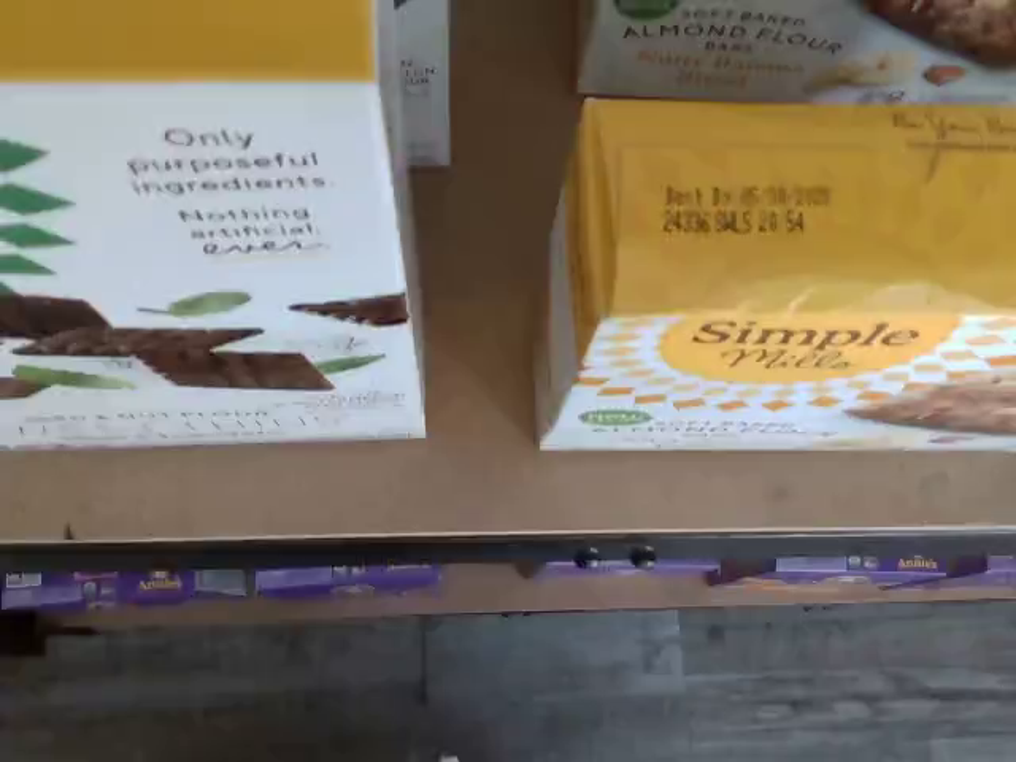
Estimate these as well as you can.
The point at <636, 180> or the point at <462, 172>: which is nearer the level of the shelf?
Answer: The point at <462, 172> is lower.
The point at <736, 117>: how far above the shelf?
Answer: Its height is 5.3 in.
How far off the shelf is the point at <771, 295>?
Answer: Its height is 5.3 in.
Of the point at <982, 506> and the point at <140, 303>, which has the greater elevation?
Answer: It's the point at <140, 303>.
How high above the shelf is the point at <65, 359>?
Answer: Its height is 4.0 in.
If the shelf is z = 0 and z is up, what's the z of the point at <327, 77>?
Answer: It's 7.8 in up.
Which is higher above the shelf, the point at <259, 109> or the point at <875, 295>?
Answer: It's the point at <259, 109>.
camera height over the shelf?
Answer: The camera is at 11.6 in.
